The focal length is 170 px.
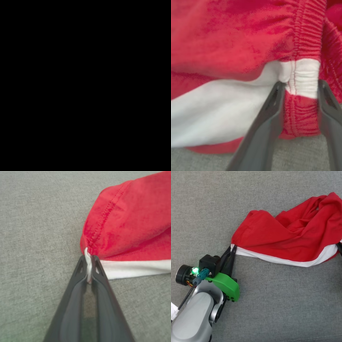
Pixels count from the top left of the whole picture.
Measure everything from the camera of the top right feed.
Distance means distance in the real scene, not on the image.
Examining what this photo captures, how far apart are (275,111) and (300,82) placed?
0.95 inches

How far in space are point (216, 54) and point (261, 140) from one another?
0.183 feet

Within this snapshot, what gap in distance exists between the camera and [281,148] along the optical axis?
0.11 meters

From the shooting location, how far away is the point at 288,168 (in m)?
0.10

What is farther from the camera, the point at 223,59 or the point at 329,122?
the point at 223,59

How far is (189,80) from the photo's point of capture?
0.368ft

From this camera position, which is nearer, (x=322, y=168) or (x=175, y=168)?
(x=322, y=168)

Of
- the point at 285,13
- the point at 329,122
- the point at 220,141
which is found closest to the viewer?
the point at 329,122

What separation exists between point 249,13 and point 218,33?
0.02 m

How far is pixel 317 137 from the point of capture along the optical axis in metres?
0.10

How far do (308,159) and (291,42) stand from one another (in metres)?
0.07

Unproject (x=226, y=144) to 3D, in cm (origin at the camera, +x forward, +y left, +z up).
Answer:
(11.5, 1.8, -3.6)

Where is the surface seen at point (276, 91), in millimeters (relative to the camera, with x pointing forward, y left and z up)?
(92, -11, -3)

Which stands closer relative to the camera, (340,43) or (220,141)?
(340,43)

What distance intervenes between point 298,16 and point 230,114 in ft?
0.23

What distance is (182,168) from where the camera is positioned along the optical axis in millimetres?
126

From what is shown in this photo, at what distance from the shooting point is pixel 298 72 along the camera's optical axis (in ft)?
0.30

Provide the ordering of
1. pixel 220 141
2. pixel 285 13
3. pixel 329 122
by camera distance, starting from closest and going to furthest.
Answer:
1. pixel 329 122
2. pixel 285 13
3. pixel 220 141

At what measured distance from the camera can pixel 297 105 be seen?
0.09 meters

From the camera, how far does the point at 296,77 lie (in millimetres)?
92

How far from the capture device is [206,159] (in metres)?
0.12

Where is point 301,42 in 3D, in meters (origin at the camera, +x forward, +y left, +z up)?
(0.088, -0.024, 0.023)

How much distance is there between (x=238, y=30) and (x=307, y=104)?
57 mm
